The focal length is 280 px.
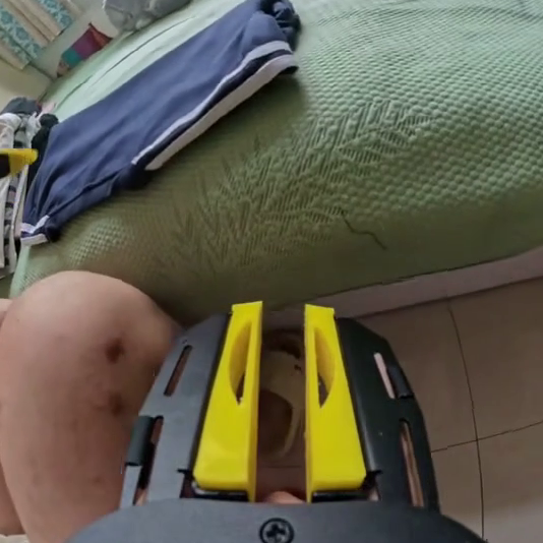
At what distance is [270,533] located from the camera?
39mm

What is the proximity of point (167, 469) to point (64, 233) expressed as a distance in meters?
0.335

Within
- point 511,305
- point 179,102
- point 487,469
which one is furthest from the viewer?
point 511,305

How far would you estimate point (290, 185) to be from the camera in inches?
8.06

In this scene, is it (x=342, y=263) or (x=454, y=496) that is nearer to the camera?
(x=342, y=263)

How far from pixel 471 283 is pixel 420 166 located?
44.4 cm

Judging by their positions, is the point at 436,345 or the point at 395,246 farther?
the point at 436,345

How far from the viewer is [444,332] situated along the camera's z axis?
1.672 feet

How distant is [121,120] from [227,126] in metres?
0.212

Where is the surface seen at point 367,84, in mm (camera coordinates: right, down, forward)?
(69, -144, 186)

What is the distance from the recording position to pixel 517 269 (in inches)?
17.47

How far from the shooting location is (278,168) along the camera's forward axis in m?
0.204

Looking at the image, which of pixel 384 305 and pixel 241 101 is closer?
pixel 241 101

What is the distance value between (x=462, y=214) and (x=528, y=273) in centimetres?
48.4

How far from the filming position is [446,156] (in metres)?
0.172

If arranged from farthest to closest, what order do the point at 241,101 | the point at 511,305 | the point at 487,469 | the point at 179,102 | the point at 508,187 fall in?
1. the point at 511,305
2. the point at 487,469
3. the point at 179,102
4. the point at 241,101
5. the point at 508,187

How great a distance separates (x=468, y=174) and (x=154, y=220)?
25.3cm

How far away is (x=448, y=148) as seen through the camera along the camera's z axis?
0.558 ft

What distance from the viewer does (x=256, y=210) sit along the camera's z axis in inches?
8.42

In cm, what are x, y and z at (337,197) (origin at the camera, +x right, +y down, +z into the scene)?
(4.6, -5.4, 19.8)

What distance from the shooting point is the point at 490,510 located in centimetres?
31.4

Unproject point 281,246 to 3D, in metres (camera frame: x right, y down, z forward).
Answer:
(0.007, -0.020, 0.220)

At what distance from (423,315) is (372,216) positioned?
1.474 ft
